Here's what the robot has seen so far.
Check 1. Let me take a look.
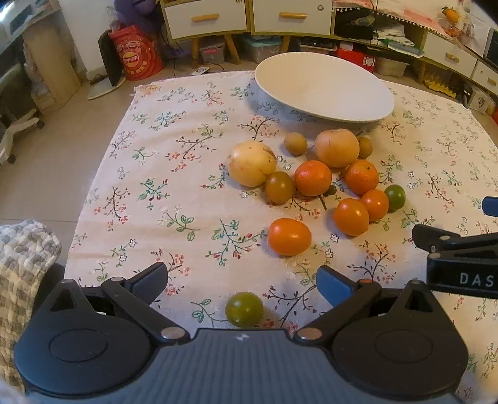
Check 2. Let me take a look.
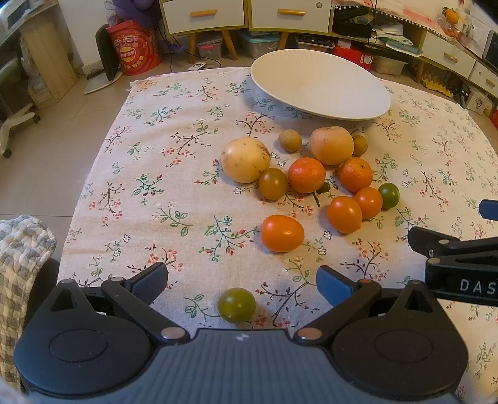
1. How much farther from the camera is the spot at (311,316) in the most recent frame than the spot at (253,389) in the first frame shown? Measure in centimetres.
13.7 cm
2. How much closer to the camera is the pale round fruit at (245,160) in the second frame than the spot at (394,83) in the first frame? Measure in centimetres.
12.9 cm
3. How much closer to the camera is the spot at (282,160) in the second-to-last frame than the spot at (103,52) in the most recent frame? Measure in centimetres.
56.7 cm
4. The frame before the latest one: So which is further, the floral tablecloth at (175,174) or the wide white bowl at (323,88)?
the wide white bowl
